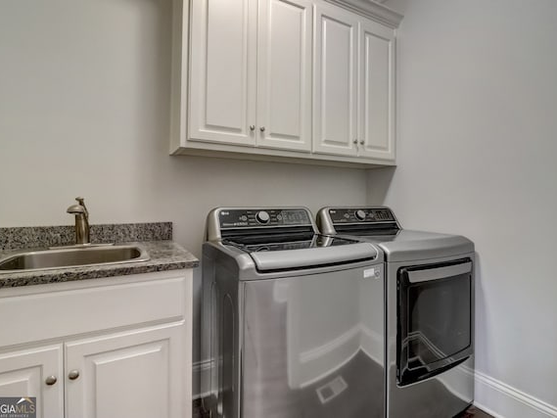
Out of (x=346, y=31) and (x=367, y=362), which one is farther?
(x=346, y=31)

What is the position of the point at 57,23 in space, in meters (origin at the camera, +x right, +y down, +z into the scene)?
(-1.08, -0.90, 1.50)

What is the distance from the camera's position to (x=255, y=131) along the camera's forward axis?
5.28 ft

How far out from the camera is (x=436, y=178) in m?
1.88

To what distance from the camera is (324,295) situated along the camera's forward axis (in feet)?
3.86

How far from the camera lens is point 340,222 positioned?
1.92 metres

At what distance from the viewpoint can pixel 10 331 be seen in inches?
35.8

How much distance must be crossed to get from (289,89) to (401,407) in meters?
1.69

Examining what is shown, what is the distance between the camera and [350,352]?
4.05 feet

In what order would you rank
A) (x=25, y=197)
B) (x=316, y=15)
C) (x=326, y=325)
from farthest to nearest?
(x=316, y=15), (x=25, y=197), (x=326, y=325)

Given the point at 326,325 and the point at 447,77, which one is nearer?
the point at 326,325

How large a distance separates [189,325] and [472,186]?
1638mm

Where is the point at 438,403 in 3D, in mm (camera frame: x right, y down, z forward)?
(784, 955, 1453)

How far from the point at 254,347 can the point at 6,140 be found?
1.45m

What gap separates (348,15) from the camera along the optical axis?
1878mm

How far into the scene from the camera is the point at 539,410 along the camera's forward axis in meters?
1.39

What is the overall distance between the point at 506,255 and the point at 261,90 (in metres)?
1.55

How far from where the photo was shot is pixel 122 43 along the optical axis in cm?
163

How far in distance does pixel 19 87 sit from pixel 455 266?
2.27 meters

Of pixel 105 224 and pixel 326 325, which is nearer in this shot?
pixel 326 325

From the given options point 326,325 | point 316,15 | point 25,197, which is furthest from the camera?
point 316,15

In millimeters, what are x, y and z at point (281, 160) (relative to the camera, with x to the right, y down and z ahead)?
(20, -311, 1912)

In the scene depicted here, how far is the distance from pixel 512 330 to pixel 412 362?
0.60 metres
